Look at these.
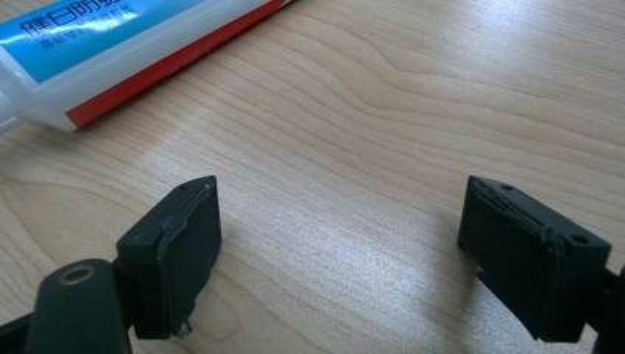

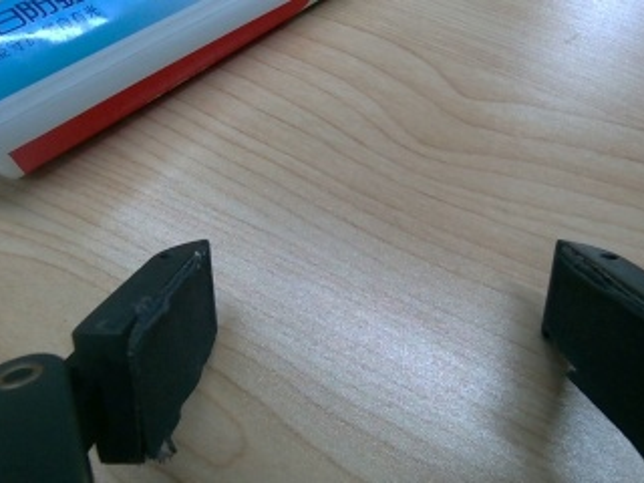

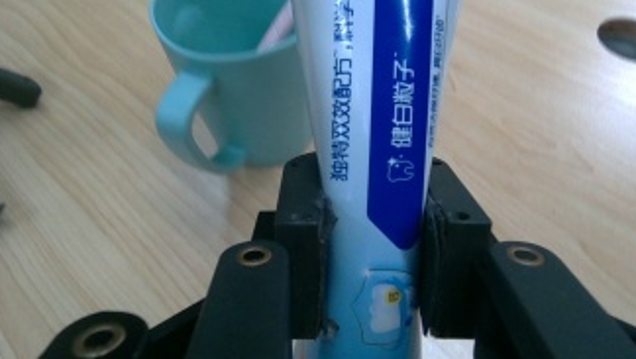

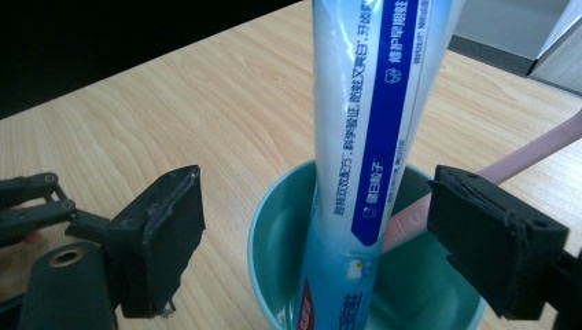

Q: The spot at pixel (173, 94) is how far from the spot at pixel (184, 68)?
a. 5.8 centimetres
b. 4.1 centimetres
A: a. 5.8 centimetres
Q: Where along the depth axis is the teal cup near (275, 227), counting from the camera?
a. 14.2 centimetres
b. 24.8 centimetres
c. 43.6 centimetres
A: a. 14.2 centimetres
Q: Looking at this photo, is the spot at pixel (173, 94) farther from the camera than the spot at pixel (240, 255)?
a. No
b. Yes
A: b. Yes
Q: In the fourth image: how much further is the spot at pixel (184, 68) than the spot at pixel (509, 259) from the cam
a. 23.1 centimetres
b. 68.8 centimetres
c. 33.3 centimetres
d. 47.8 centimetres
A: c. 33.3 centimetres
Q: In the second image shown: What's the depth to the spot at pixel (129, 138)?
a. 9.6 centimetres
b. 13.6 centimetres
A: b. 13.6 centimetres
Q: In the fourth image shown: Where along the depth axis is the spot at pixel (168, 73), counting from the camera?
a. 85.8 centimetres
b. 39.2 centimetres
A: b. 39.2 centimetres
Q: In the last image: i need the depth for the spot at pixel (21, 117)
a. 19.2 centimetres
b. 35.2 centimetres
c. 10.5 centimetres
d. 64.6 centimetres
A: b. 35.2 centimetres
